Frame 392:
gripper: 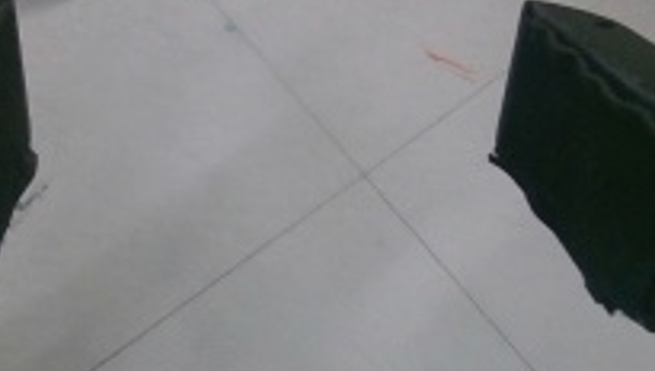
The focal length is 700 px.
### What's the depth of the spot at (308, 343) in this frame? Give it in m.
about 0.146 m

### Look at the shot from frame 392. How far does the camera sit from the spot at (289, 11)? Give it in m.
about 0.179 m

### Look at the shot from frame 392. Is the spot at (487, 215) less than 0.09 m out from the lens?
no

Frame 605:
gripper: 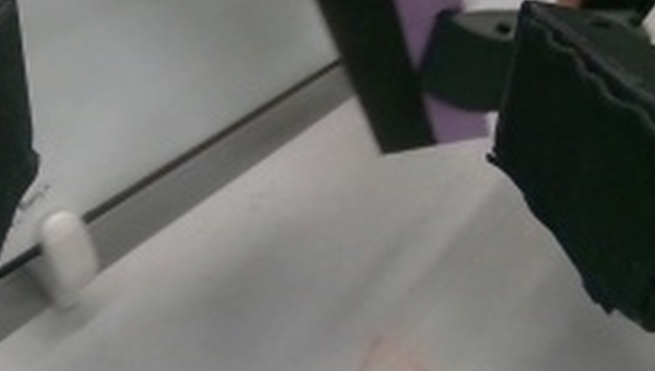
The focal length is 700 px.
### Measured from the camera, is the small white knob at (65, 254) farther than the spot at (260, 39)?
no

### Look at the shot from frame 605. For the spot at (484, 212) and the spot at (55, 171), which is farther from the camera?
the spot at (484, 212)

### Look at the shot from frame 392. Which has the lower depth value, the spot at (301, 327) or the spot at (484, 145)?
the spot at (301, 327)

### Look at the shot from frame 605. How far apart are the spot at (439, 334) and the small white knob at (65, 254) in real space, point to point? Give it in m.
about 0.135 m

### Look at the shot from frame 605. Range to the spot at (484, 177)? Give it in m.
about 0.311 m

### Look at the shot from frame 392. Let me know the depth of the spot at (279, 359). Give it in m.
about 0.143 m

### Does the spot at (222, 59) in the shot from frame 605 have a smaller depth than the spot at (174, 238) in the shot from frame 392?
no

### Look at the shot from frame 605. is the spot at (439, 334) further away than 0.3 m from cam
no

